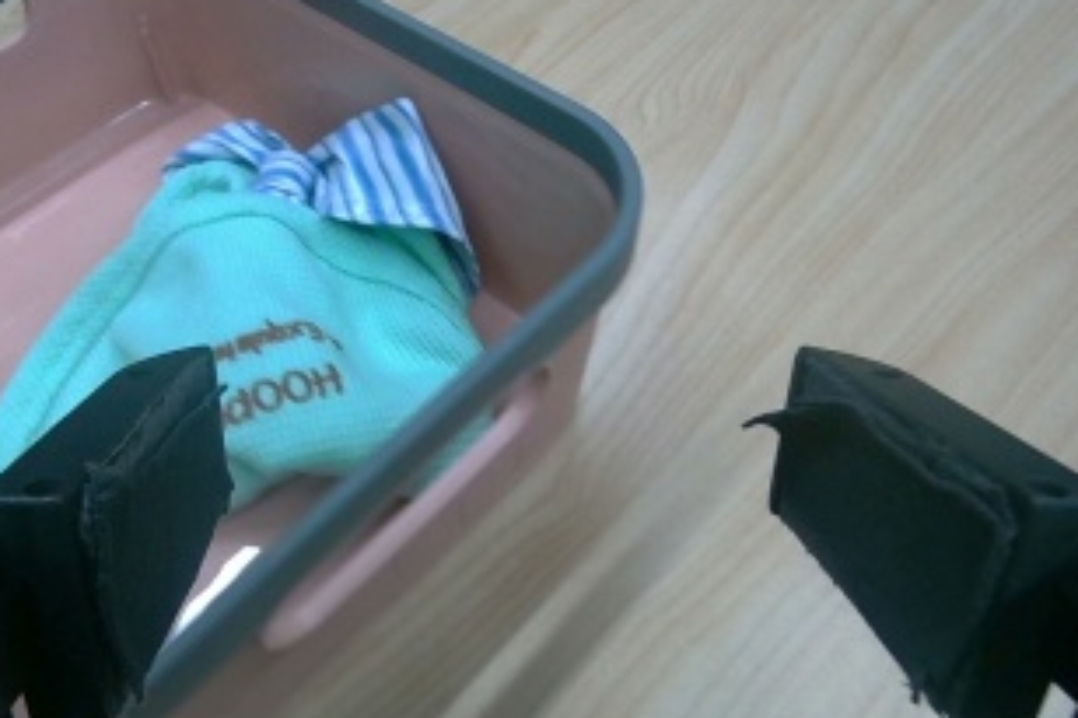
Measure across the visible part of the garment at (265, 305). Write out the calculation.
Physical size ≈ 15.6 cm
Edge pixels: (3, 390), (466, 241)
Size in the image = sqrt((466 - 3)^2 + (390 - 241)^2) = 486 px
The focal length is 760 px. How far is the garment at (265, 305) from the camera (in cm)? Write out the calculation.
Distance from the camera = focal length * physical size / size in the image = 760 * 15.6 / 486 = 24.4 cm
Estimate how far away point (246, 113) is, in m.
0.327
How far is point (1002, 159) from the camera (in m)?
0.289
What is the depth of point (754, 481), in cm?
23.0
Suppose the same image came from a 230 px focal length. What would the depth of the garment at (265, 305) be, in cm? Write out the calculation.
Distance from the camera = focal length * physical size / size in the image = 230 * 15.6 / 486 = 7.4 cm
